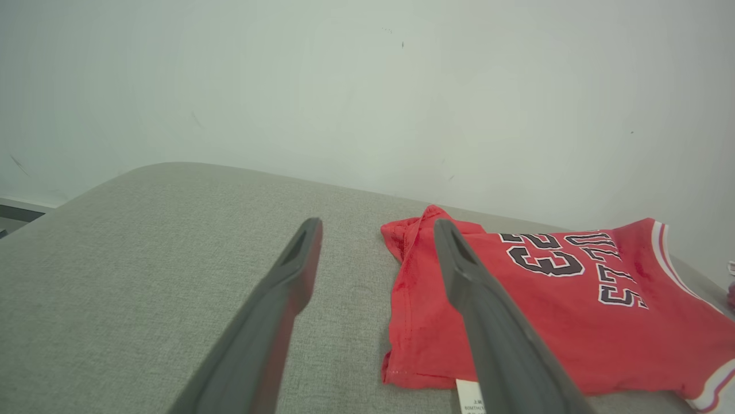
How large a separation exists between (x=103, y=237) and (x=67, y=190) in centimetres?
60.3

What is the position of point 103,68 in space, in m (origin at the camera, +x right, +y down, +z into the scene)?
(-0.528, -0.304, 0.520)

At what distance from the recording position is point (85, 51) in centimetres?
50.5

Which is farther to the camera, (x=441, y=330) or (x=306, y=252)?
(x=441, y=330)

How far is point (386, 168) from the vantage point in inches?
25.19

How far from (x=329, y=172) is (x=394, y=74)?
0.809ft

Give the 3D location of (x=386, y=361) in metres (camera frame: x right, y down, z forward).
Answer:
(0.014, 0.103, 0.199)

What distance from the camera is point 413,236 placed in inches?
11.77

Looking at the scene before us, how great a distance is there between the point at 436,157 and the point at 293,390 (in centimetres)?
55.8

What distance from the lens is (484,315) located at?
0.070m

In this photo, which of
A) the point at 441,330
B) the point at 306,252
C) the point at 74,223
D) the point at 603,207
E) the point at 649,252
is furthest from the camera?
the point at 603,207

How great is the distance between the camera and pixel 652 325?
25.8cm

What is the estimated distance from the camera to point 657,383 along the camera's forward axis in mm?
220

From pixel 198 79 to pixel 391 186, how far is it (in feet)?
1.509

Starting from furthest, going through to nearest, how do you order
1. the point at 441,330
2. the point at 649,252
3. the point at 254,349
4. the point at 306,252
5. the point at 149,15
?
the point at 149,15 → the point at 649,252 → the point at 441,330 → the point at 306,252 → the point at 254,349

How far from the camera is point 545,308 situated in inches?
10.31

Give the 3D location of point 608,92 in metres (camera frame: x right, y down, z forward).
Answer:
(0.527, -0.278, 0.580)

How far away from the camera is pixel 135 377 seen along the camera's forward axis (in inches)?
6.60

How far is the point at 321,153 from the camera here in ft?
2.030

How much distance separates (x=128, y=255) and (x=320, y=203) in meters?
0.216

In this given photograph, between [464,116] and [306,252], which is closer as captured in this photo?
[306,252]

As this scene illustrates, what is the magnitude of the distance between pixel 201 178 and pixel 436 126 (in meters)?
0.463

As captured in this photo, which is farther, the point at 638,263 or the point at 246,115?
the point at 246,115
